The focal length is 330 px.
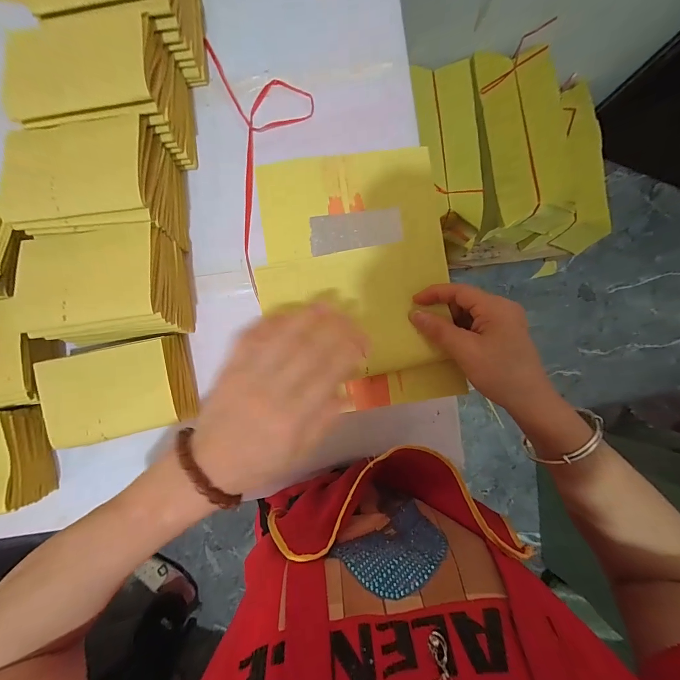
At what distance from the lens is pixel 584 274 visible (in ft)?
4.634

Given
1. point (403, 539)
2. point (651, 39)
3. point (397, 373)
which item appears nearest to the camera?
point (403, 539)

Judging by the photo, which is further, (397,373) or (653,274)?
(653,274)

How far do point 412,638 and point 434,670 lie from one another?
0.017 m

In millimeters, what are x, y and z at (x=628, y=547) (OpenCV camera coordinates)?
(214, 154, 244)

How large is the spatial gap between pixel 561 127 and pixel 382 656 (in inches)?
59.09

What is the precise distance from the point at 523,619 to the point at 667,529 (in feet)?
0.535

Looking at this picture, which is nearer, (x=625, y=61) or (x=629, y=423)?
(x=625, y=61)

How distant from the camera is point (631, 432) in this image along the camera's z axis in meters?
1.410

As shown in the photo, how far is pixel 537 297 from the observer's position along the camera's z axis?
1.447 m

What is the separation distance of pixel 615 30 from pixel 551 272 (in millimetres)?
804

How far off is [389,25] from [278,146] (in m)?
0.258

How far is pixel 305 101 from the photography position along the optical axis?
1.583 feet

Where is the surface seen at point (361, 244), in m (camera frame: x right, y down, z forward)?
(0.019, -0.086, 0.294)

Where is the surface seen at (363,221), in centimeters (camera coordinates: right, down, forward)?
(2.1, -10.6, 29.5)

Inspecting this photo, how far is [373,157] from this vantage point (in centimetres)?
29.5

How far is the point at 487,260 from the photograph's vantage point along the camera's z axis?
1.266m

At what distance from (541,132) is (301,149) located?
1069 mm

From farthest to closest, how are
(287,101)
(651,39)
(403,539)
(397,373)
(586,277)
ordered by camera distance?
(586,277), (651,39), (287,101), (397,373), (403,539)

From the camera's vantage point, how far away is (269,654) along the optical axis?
178 millimetres

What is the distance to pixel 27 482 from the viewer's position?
41.2 centimetres

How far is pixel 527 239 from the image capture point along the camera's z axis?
1.274m

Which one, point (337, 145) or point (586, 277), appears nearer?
point (337, 145)
